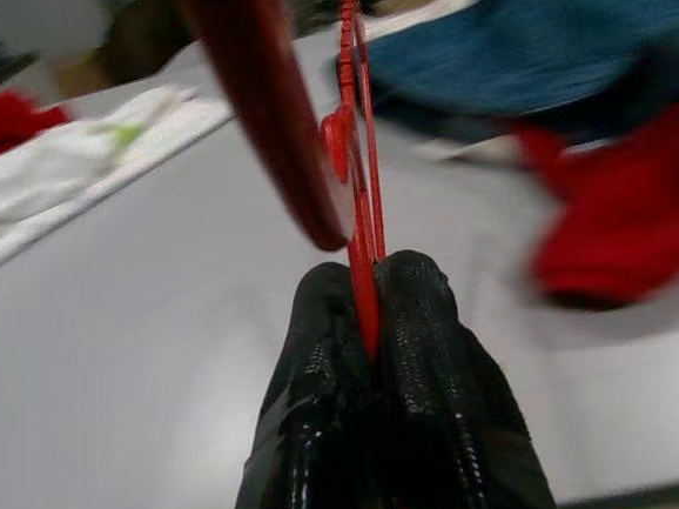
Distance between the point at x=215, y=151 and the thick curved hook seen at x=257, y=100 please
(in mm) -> ~325 mm
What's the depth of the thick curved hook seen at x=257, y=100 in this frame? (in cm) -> ~5.0 cm
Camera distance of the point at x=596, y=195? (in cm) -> ~18.9 cm
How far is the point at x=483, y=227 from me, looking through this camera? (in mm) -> ~225 mm
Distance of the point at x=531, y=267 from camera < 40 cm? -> yes
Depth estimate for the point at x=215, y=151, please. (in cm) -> ~35.8 cm
